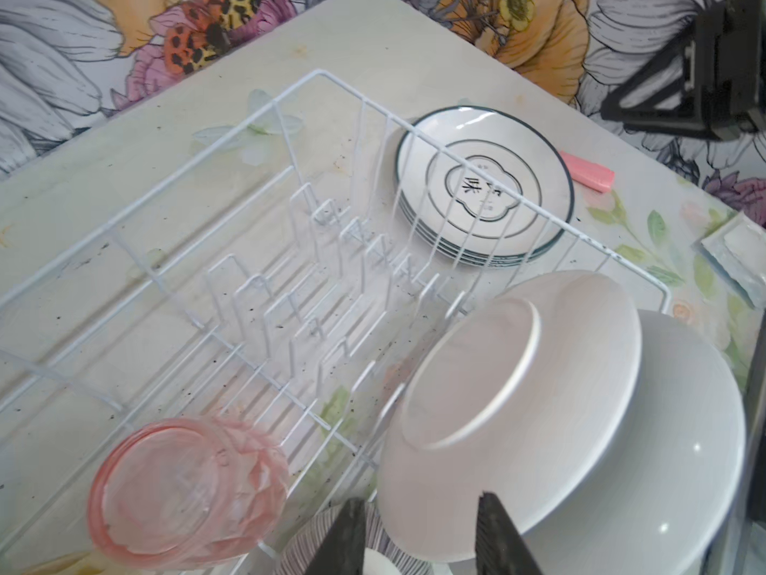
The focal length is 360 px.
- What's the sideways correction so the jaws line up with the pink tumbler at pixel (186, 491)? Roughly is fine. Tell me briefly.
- Just about 112 mm to the left.
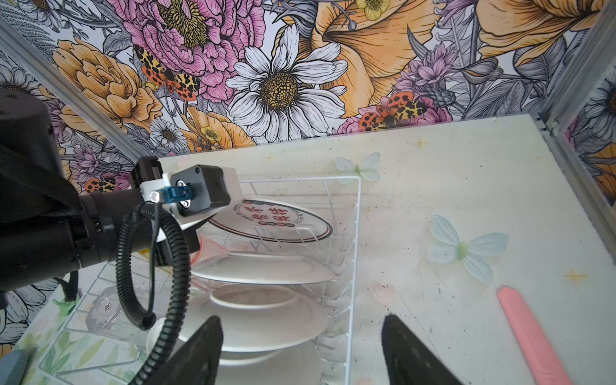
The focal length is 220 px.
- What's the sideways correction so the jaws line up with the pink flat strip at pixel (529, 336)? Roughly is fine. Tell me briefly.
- Just about 275 mm to the right.
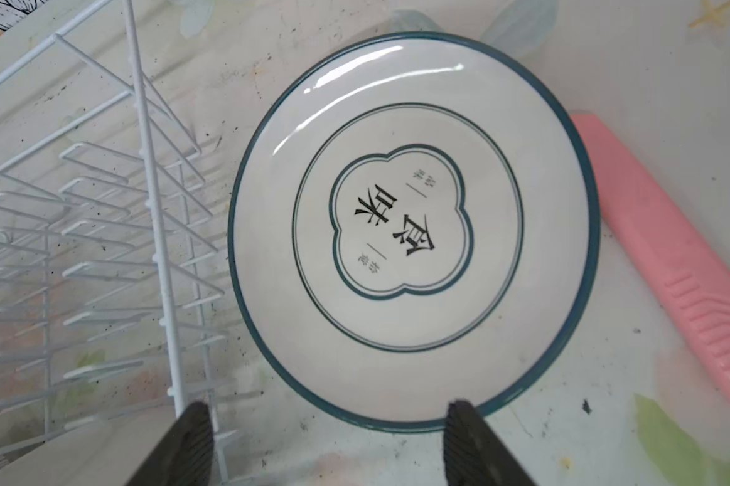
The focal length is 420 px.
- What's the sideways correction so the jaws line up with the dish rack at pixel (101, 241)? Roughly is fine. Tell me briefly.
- Just about 188 mm to the left.
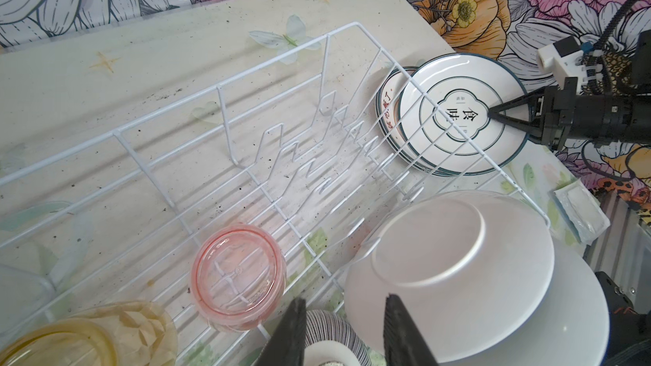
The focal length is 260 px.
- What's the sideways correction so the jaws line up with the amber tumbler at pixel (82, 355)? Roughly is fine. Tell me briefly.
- Just about 146 mm to the left.
